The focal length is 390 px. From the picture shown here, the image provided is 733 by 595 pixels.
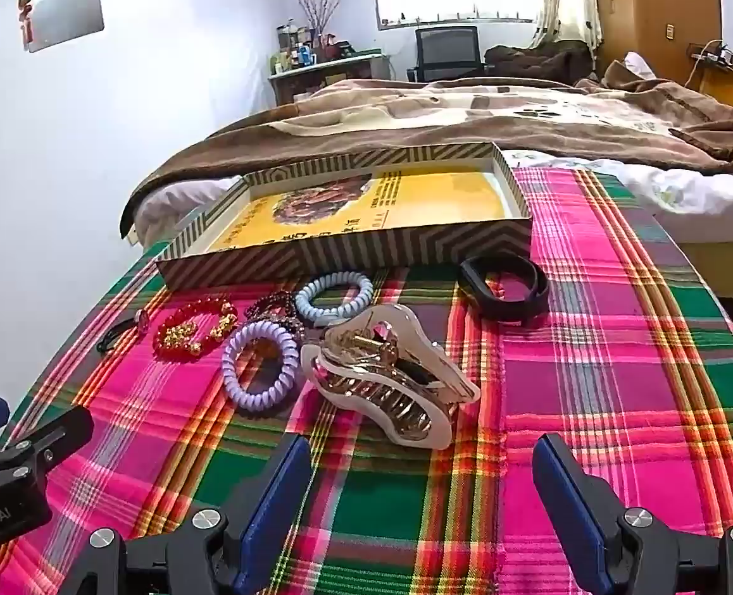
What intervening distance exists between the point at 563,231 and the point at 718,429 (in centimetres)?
21.5

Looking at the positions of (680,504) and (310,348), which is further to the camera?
(310,348)

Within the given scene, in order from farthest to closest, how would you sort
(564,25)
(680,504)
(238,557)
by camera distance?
(564,25), (680,504), (238,557)

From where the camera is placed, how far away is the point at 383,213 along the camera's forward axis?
375 millimetres

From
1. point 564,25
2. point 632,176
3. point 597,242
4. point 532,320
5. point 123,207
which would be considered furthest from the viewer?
point 564,25

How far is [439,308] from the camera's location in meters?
0.25

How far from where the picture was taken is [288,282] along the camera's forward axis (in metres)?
0.31

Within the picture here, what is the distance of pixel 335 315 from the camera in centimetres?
25.1

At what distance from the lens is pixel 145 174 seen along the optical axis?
149.5 cm

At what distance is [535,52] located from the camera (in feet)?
6.53

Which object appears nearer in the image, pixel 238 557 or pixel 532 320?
pixel 238 557

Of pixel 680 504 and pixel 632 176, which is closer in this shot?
pixel 680 504

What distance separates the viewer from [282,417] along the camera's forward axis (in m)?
0.20

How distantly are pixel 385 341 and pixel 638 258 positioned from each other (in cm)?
22.7

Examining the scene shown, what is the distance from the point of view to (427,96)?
1145 millimetres

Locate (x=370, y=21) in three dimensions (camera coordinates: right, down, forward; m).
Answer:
(-0.048, -2.034, 2.333)

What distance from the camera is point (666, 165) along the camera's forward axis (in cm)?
59.4

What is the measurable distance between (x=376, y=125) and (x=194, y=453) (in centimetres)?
95.6

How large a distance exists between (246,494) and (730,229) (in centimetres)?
83.2

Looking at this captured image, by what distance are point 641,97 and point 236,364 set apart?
1.76m

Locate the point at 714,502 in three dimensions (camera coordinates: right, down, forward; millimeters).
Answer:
(150, 87, 100)

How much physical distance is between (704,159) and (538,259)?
0.79m

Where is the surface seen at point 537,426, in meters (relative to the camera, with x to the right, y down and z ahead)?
(0.079, 0.059, 0.161)
